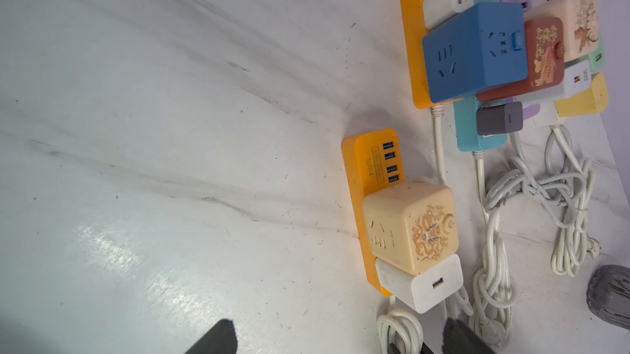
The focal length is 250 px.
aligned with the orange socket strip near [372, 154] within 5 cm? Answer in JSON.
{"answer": true}
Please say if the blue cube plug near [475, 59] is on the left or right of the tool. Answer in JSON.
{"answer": "right"}
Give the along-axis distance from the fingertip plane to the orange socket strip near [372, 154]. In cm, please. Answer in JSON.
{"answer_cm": 16}
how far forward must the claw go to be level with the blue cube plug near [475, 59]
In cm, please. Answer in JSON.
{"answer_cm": 16}
